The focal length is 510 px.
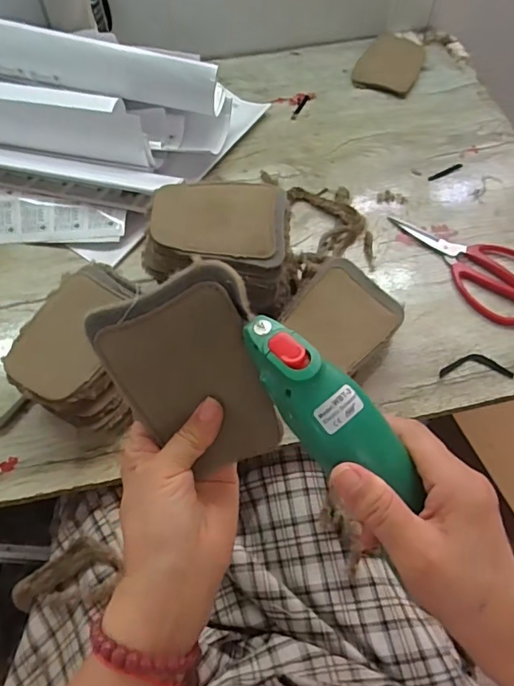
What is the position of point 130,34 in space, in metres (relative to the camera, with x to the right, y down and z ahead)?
(-0.171, -0.418, 0.685)

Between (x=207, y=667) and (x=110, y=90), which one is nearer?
(x=207, y=667)

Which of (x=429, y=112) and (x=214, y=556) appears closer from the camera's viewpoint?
(x=214, y=556)

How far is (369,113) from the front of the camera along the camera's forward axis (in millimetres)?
725

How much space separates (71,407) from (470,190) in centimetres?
54.8

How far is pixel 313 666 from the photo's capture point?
0.407 m

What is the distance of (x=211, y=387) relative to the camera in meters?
0.310

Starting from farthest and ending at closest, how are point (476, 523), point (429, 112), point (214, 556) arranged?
point (429, 112) > point (214, 556) > point (476, 523)

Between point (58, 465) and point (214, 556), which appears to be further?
point (58, 465)

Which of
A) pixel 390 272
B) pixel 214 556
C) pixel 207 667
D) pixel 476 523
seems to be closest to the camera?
pixel 476 523

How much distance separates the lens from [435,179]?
65.9 centimetres

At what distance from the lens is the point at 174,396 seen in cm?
31.2

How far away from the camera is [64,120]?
0.604 m

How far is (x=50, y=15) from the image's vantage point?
2.058 ft

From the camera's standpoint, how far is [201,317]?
11.50 inches

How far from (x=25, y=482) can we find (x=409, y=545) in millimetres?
358

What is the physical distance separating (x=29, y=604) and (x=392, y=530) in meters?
0.365

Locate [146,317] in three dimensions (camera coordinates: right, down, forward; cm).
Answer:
(-6.3, -1.4, 29.1)

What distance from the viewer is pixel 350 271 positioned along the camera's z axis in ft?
1.691

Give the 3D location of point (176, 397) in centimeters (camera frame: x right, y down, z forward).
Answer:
(-4.9, 3.4, 31.2)

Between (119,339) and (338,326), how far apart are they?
245 mm

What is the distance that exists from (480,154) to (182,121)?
0.402 m

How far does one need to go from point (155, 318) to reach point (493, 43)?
3.745 ft
